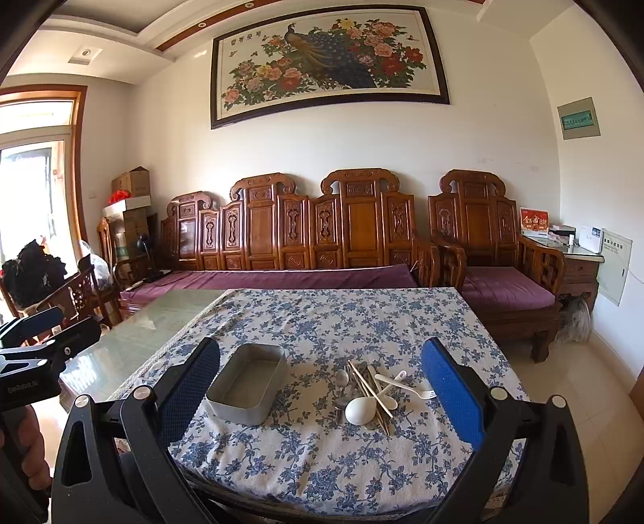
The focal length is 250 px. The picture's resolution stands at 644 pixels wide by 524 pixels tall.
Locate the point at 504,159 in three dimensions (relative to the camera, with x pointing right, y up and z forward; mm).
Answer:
(1345, 824, 1302)

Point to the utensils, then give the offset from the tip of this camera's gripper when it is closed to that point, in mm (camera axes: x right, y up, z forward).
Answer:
(361,411), offset (73, -217, 270)

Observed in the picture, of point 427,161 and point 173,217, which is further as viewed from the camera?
point 173,217

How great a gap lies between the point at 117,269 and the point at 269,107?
1696 millimetres

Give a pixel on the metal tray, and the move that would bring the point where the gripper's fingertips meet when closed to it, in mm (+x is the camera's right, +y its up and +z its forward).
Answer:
[248, 383], offset (-169, -222, 389)

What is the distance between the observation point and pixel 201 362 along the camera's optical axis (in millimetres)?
94

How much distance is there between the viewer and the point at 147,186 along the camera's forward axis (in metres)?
1.875

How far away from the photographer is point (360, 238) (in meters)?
1.600

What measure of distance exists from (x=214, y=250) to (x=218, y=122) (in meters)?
1.058

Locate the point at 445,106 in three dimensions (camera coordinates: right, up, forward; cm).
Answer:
(88.0, 116.3, 129.3)

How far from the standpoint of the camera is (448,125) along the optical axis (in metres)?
1.339

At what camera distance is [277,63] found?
1376 millimetres

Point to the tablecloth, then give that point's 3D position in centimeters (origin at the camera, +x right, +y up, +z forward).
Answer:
[322, 323], at (0.6, -16.0, 77.2)

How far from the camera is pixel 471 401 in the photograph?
6.5 cm

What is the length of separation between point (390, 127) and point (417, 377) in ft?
5.133

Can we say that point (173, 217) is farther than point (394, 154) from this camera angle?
Yes

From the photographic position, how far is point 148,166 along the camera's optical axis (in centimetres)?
185.0

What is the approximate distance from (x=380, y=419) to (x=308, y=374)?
0.689 ft

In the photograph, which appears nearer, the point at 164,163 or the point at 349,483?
the point at 349,483

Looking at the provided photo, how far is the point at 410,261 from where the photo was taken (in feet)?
5.071
